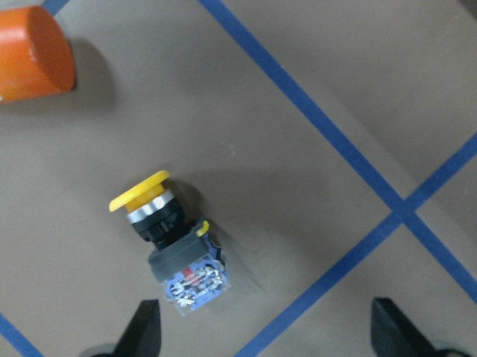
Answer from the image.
The orange cylinder at (33, 53) closer than 8 cm to the fingertips?
[A] Yes
[B] No
Answer: B
Give the along-axis distance from the fingertip plane to the yellow button at (168, 242).
[A] 3.1 cm
[B] 1.7 cm
Answer: A
Which direction and how far sideways to align the fingertips with the yellow button at (168, 242)?
[A] left: 5.2 cm
[B] right: 5.2 cm
Answer: A
wrist cam says up or down from the gripper axis for the yellow button at (168, 242)?
[A] down
[B] up
Answer: B
